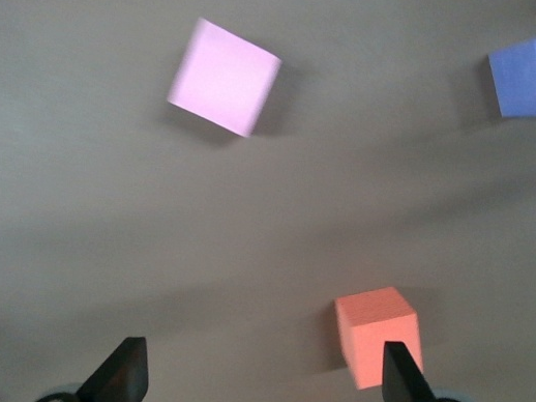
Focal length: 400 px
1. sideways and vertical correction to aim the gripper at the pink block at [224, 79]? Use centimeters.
You'd go 3.8 centimeters left and 14.3 centimeters up.
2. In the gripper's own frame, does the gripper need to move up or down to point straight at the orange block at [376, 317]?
Go down.
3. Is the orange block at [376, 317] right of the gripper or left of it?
From what I can see, right.
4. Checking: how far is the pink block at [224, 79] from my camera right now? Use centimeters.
About 28.7 centimeters from the camera.
